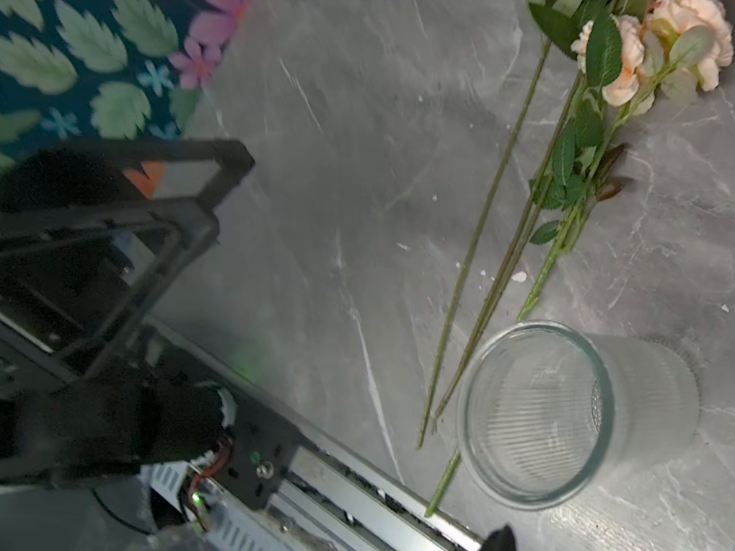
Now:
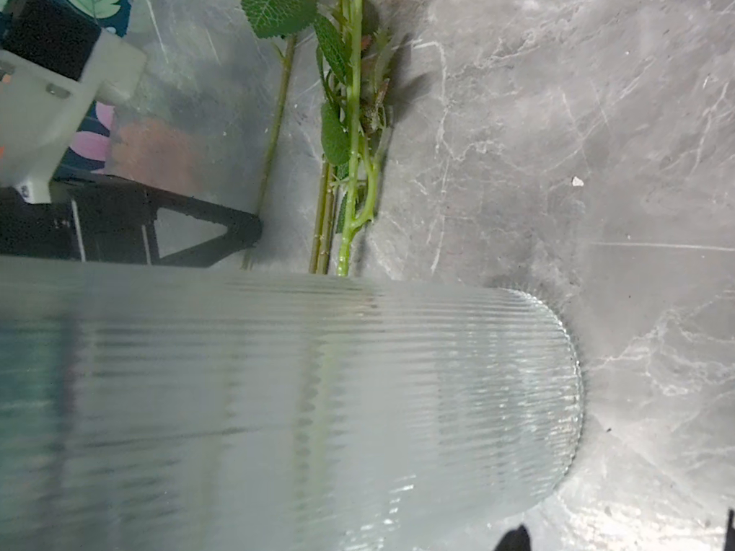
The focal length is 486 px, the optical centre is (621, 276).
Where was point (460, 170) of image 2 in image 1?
[646, 257]
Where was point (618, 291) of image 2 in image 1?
[732, 377]
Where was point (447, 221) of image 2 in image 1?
[628, 283]
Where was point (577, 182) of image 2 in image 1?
[724, 308]
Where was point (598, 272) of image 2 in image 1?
[723, 362]
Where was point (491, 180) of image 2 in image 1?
[668, 276]
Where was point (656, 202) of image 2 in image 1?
out of view
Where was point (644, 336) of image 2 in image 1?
out of view
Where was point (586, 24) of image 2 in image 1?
out of view
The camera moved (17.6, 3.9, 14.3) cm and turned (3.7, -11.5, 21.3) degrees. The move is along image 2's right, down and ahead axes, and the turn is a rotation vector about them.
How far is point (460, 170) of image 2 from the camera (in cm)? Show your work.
Same point in image 1: (646, 257)
Lens distortion: small
Without the rotation = (646, 257) rotated by (-3.7, 11.5, -21.3) degrees = (741, 261)
Disparity in x = 741 - 460 = 281 px
Pixels from centre = 741 - 621 = 120 px
Depth = (focal length * move right - pixels from centre * move ahead) / disparity = (486 * 17.6 - 120 * 14.3) / 281 = (8553.6 - 1716) / 281 = 6837.6 / 281 = 24.3 cm
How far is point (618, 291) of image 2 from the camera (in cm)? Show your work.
Same point in image 1: (732, 377)
Lens distortion: small
Without the rotation = (732, 377) rotated by (-3.7, 11.5, -21.3) degrees = (880, 348)
Disparity in x = 880 - 618 = 262 px
Pixels from centre = 880 - 621 = 259 px
Depth = (focal length * move right - pixels from centre * move ahead) / disparity = (486 * 17.6 - 259 * 14.3) / 262 = (8553.6 - 3703.7) / 262 = 4849.9 / 262 = 18.5 cm
